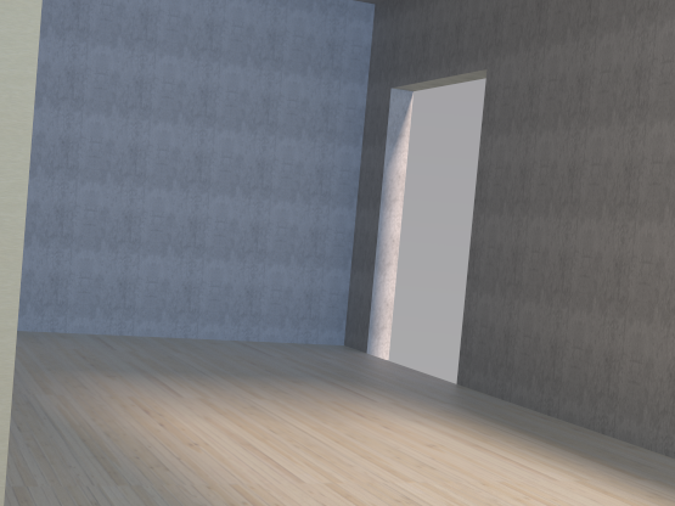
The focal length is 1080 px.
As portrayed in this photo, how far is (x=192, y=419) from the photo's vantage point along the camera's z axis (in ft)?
16.4

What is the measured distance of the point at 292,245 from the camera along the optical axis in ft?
28.1

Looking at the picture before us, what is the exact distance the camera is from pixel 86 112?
25.9 feet

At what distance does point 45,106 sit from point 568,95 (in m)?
3.78

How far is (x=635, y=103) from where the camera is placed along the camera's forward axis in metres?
5.58

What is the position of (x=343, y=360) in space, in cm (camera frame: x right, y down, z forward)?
(4, 78, 777)

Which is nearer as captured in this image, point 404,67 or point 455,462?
point 455,462

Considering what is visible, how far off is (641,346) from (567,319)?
2.13 feet

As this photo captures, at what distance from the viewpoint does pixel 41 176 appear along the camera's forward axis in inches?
307

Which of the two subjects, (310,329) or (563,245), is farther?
(310,329)

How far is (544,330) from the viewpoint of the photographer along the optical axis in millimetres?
6177

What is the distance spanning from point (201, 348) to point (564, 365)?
285 centimetres

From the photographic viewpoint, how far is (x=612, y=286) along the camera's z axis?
563 cm

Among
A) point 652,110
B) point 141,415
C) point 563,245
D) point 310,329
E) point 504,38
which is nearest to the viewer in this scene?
point 141,415

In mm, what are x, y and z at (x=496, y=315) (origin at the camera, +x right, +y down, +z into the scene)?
(985, 388, 6658)

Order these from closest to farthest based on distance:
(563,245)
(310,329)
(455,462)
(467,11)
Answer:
(455,462) → (563,245) → (467,11) → (310,329)

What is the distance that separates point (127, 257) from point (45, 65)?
1.50 metres

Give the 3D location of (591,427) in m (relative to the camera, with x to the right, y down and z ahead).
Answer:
(1.35, 0.93, 5.70)

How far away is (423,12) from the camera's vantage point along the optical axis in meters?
7.91

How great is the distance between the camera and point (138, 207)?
8.08 metres

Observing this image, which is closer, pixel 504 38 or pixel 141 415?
pixel 141 415

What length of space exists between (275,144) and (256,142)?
158 millimetres

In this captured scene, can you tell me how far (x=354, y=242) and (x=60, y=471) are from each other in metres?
5.15
